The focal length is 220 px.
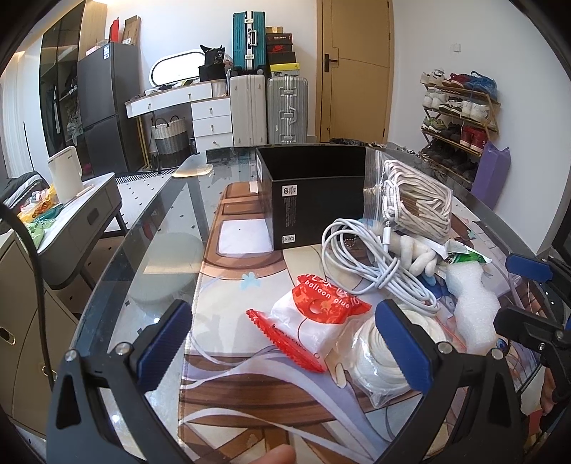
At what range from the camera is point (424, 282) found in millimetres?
174

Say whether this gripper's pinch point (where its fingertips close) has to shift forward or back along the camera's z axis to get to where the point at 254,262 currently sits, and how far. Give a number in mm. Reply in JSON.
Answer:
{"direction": "forward", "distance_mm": 73}

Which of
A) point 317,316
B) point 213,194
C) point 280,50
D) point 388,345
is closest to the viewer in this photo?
point 388,345

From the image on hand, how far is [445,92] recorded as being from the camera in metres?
1.03

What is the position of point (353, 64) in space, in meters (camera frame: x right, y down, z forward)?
(0.741, -1.851, 1.725)

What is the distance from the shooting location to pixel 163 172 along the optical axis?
1671 mm

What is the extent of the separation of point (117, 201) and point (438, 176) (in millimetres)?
1205

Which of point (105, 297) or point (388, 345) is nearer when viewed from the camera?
point (388, 345)

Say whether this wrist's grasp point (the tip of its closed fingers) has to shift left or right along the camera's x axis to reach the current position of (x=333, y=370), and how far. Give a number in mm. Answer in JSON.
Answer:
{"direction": "right", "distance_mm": 32}

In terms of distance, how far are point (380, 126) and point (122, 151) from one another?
9.238 ft

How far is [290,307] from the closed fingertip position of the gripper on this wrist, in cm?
1.5

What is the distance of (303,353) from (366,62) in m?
2.69

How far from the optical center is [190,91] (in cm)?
138.8

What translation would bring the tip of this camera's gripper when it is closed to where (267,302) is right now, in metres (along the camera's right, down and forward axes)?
(-0.013, 0.017, 0.036)

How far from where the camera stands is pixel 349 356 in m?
0.13

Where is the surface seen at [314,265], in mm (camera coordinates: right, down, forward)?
(28, 26, 201)

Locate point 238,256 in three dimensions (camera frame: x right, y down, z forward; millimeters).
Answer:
(-44, 18, 209)

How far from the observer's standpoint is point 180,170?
43.3 cm

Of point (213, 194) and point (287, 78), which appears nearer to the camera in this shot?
point (213, 194)

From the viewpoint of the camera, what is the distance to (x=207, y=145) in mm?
1730

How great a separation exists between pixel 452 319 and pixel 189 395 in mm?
213

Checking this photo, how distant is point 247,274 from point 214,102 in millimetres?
1830

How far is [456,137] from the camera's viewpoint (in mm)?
1083

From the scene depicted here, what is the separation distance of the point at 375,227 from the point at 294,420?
0.533 feet

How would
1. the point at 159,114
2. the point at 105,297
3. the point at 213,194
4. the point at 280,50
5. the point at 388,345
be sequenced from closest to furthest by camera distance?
the point at 388,345 < the point at 105,297 < the point at 213,194 < the point at 280,50 < the point at 159,114

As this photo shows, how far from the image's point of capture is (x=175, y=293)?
174mm
